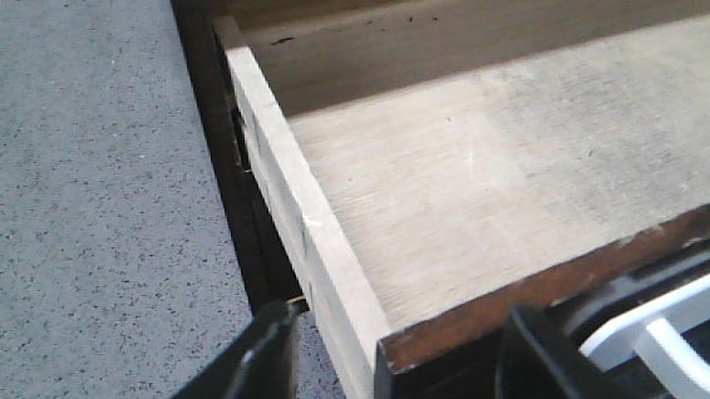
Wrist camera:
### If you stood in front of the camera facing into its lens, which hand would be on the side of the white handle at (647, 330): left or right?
left

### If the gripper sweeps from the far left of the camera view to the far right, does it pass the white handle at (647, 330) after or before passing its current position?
after

